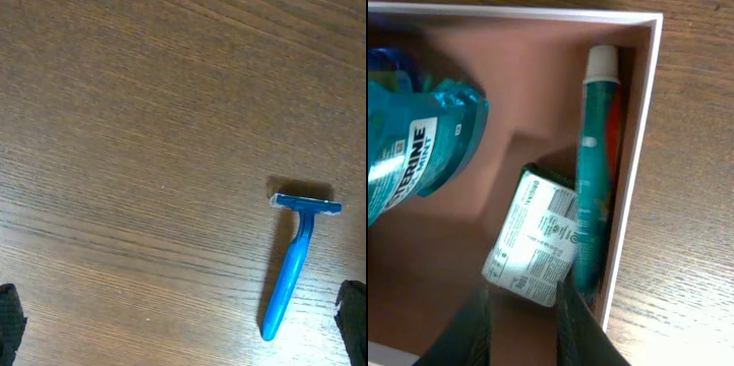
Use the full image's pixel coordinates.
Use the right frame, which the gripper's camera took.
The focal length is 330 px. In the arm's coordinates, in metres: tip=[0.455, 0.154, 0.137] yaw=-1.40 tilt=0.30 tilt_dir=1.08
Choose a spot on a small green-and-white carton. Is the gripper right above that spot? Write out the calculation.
Small green-and-white carton: at (533, 239)
Where the gripper would land: (559, 193)
Gap right in the image ≈ -0.016 m
Gap up in the image ≈ -0.033 m
Image right, in the arm's axes = (cos(yaw), sin(yaw)) = (cos(-1.40), sin(-1.40)) = (0.170, -0.985)
Image up, in the arm's axes = (-sin(yaw), cos(yaw)) = (0.985, 0.170)
Move = gap right · image right + gap up · image up = -0.016 · (0.170, -0.985) + (-0.033) · (0.985, 0.170) = (-0.035, 0.010) m
Target = tip + move = (0.455, 0.154) + (-0.035, 0.010) = (0.420, 0.164) m
Length of the move = √((-0.035)² + 0.010²) = 0.036 m
Lined up (within 0.02 m)? 0.036 ≥ 0.02, so no
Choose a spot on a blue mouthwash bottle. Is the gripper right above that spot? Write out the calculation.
Blue mouthwash bottle: at (385, 162)
Where the gripper would land: (559, 193)
Gap right in the image ≈ -0.057 m
Gap up in the image ≈ 0.033 m
Image right, in the arm's axes = (cos(yaw), sin(yaw)) = (cos(-1.40), sin(-1.40)) = (0.170, -0.985)
Image up, in the arm's axes = (-sin(yaw), cos(yaw)) = (0.985, 0.170)
Move = gap right · image right + gap up · image up = -0.057 · (0.170, -0.985) + 0.033 · (0.985, 0.170) = (0.023, 0.062) m
Target = tip + move = (0.455, 0.154) + (0.023, 0.062) = (0.478, 0.216) m
Length of the move = √(0.023² + 0.062²) = 0.066 m
Lined up (within 0.02 m)? 0.066 ≥ 0.02, so no
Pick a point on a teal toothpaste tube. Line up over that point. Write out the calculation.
Teal toothpaste tube: at (596, 174)
Where the gripper would land: (559, 193)
Gap right in the image ≈ 0.021 m
Gap up in the image ≈ 0.017 m
Image right, in the arm's axes = (cos(yaw), sin(yaw)) = (cos(-1.40), sin(-1.40)) = (0.170, -0.985)
Image up, in the arm's axes = (-sin(yaw), cos(yaw)) = (0.985, 0.170)
Move = gap right · image right + gap up · image up = 0.021 · (0.170, -0.985) + 0.017 · (0.985, 0.170) = (0.020, -0.018) m
Target = tip + move = (0.455, 0.154) + (0.020, -0.018) = (0.475, 0.136) m
Length of the move = √(0.020² + (-0.018)²) = 0.027 m
Lined up already (within 0.02 m)? 0.027 ≥ 0.02, so no
